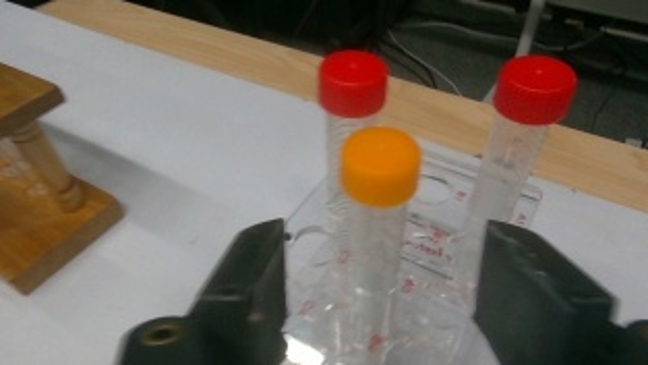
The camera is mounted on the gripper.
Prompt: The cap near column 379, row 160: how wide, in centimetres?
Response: ~2.0 cm

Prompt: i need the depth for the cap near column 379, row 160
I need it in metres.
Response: ~0.111 m

